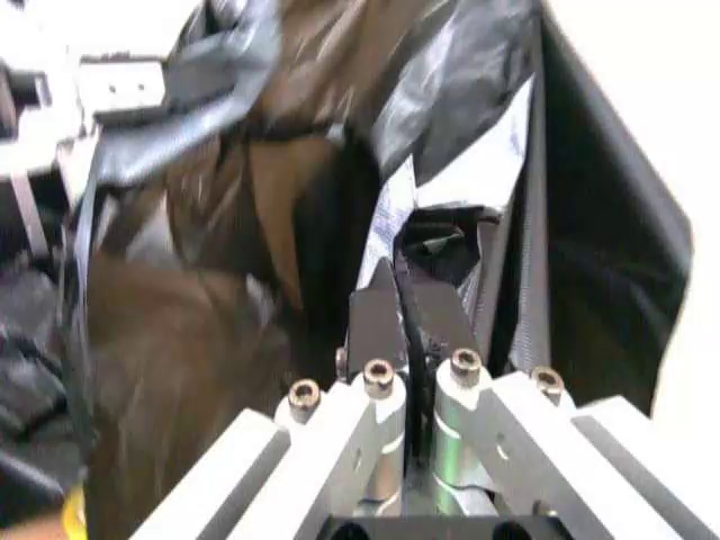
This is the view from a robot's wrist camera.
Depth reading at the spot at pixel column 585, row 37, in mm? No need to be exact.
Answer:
245mm
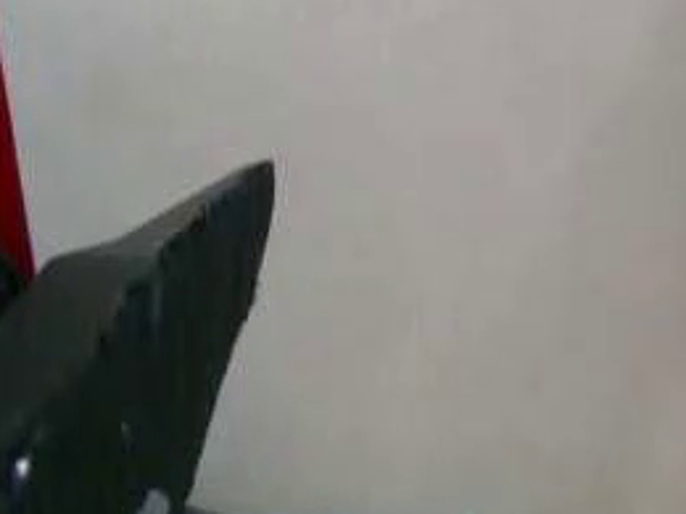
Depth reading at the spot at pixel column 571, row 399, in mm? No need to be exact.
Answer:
536mm
